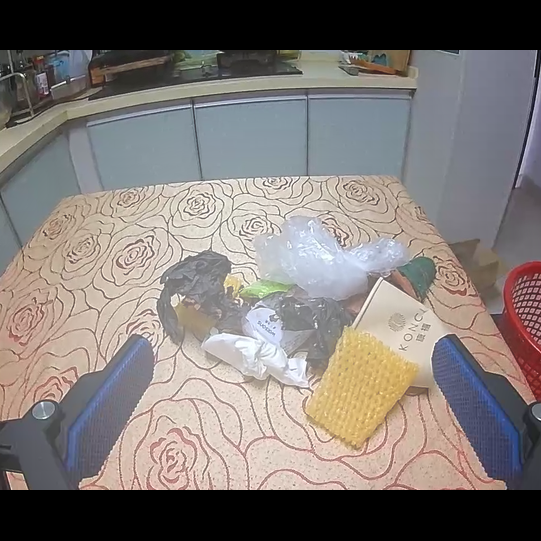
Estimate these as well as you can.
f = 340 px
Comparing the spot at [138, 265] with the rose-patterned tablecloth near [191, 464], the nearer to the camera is the rose-patterned tablecloth near [191, 464].
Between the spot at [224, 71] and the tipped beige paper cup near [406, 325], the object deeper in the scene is the spot at [224, 71].
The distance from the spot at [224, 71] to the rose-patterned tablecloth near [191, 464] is 118.1 cm.
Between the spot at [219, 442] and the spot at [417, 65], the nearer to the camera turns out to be the spot at [219, 442].
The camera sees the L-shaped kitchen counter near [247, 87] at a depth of 94.3 cm.
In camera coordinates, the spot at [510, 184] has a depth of 97.0 cm.
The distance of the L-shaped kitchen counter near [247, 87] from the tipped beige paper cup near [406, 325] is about 92.1 cm.
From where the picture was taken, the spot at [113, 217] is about 51.7 cm away.
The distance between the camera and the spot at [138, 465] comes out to 22.6 cm.
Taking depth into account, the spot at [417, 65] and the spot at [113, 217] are 104.0 cm apart.
